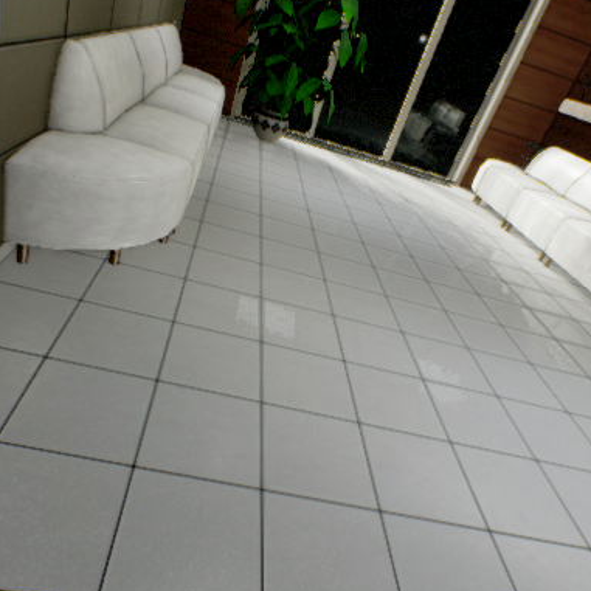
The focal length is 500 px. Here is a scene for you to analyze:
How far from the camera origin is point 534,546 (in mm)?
2147

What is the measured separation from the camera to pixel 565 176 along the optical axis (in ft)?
22.7

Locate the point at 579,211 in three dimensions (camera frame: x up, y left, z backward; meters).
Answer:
(0.99, -3.36, -6.09)

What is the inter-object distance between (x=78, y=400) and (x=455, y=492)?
1.70 metres

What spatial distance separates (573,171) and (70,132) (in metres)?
6.45

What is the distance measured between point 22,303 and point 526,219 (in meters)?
5.94

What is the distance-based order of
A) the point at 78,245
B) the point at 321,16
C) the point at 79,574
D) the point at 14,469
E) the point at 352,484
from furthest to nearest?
the point at 321,16 > the point at 78,245 > the point at 352,484 > the point at 14,469 > the point at 79,574

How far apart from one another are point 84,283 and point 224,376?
100 centimetres

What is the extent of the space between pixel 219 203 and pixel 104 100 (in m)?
1.53

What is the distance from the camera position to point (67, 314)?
2465 mm

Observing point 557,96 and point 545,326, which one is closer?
point 545,326

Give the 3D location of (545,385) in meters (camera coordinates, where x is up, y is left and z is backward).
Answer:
(-0.61, -1.67, -3.43)

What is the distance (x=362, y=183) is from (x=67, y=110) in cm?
450

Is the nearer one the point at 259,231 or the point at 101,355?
the point at 101,355

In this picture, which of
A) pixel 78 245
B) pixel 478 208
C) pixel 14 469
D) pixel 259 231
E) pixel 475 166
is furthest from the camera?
pixel 475 166

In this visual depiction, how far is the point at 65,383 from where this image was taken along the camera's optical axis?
207 cm

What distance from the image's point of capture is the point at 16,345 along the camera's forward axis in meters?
2.17

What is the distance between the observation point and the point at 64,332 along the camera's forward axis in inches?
92.0

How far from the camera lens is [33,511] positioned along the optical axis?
5.14 feet

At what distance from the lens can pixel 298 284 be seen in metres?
3.57

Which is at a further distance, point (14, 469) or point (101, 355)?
point (101, 355)

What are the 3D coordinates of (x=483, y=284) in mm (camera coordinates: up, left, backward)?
(101, -1757, -4780)

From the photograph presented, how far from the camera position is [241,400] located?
7.64 ft
